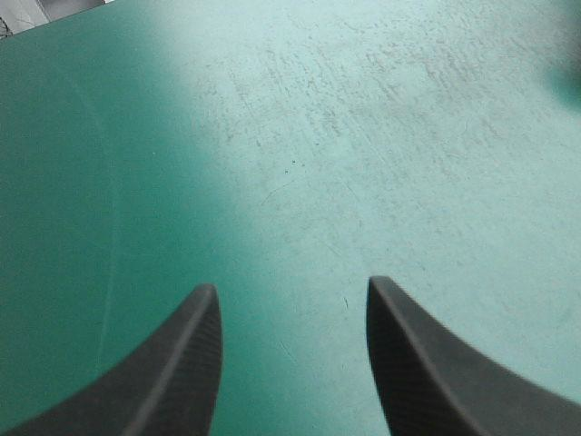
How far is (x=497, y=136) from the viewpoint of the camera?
1.296ft

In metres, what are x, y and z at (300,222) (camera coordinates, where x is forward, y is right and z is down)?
(0.378, 0.011, 0.023)

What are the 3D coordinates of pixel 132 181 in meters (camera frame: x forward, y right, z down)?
(0.441, -0.152, -0.014)

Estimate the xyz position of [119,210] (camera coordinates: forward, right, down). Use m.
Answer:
(0.421, -0.157, 0.014)

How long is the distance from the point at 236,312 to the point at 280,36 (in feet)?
1.142

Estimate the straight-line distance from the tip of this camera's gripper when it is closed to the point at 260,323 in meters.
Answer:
0.222

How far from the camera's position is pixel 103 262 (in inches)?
15.28

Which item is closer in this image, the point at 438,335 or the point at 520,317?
the point at 438,335

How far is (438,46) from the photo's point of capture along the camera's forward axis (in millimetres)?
483

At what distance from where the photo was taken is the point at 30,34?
64.9 cm

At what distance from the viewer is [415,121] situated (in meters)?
0.423

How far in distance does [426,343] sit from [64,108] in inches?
21.55

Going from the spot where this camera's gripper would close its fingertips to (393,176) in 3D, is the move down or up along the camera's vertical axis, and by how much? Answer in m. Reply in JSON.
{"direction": "up", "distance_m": 0.048}

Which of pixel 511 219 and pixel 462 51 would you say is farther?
pixel 462 51

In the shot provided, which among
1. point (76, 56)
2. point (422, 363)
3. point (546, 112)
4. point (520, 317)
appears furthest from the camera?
point (76, 56)

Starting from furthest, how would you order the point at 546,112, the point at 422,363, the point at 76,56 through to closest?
the point at 76,56 → the point at 546,112 → the point at 422,363

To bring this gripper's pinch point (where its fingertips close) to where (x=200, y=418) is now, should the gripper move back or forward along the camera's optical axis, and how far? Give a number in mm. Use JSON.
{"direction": "back", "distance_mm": 24}

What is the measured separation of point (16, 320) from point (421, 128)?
1.259ft

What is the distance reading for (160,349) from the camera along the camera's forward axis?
0.085 meters

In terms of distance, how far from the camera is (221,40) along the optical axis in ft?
1.844

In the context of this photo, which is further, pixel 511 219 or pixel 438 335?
pixel 511 219

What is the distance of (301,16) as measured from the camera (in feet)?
1.845

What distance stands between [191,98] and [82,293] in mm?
238

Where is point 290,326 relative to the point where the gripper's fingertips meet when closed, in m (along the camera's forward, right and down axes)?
(0.206, 0.001, 0.064)

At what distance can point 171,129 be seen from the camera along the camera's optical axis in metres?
0.477

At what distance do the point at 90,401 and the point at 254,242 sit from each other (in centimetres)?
30.5

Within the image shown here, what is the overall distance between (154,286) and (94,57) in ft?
1.189
